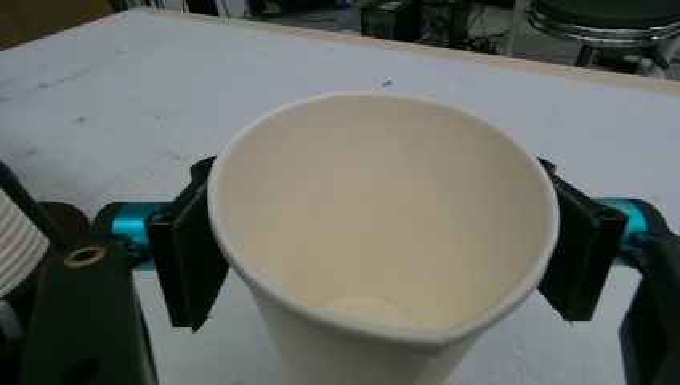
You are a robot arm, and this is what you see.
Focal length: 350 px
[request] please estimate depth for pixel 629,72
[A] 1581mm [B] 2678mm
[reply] [A] 1581mm
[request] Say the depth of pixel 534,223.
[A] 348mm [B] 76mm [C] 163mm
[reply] [B] 76mm
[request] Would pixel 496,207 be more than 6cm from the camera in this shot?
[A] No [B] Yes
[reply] [B] Yes
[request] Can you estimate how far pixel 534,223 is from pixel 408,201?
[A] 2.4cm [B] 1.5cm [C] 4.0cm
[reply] [C] 4.0cm
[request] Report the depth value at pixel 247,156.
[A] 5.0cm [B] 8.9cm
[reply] [B] 8.9cm
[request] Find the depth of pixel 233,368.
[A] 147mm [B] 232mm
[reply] [A] 147mm
